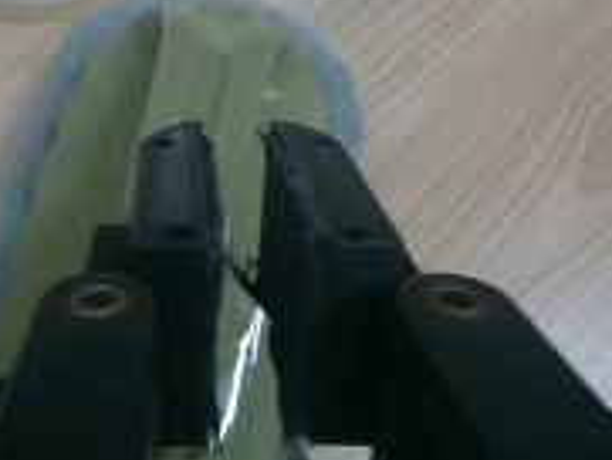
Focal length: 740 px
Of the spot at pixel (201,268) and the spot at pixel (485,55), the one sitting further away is the spot at pixel (485,55).
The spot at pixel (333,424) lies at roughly 0.086 metres from the camera.
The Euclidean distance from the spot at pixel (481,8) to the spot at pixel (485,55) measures 0.017 metres.
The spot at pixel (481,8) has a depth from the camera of 0.229 metres.
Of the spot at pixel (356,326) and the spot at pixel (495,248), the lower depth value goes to the spot at pixel (356,326).
